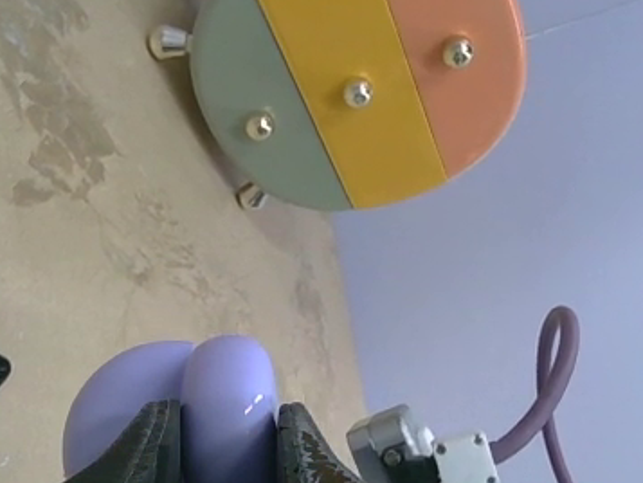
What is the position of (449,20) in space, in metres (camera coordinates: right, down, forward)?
(0.086, -0.149, 0.495)

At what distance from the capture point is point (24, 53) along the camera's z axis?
376 mm

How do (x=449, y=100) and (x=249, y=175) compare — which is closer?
(x=449, y=100)

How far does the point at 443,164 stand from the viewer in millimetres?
571

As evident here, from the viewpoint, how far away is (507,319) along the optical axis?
32.80 inches

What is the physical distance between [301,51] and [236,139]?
8.9cm

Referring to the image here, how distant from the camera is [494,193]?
88.2 centimetres

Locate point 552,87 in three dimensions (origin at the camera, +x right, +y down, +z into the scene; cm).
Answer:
(28.2, -18.7, 90.1)

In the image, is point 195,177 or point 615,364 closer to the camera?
point 195,177

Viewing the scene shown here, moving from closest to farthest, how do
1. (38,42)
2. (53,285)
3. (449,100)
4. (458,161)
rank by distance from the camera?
(53,285) < (38,42) < (449,100) < (458,161)

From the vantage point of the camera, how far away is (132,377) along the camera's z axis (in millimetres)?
154

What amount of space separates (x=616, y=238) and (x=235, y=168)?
459mm

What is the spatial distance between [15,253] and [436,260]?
24.59 inches

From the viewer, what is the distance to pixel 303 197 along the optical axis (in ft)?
1.932

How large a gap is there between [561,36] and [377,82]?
49.2 centimetres

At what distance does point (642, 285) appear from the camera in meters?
0.802

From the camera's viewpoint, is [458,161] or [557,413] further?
[557,413]

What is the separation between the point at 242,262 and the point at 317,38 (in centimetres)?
19.2

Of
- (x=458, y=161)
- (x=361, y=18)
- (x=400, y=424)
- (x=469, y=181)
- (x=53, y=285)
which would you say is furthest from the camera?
(x=469, y=181)

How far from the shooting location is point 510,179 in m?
0.881

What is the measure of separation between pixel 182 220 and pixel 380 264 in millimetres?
434

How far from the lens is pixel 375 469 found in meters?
0.245

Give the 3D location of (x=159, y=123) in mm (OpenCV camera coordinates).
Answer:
(-119, -86, 512)
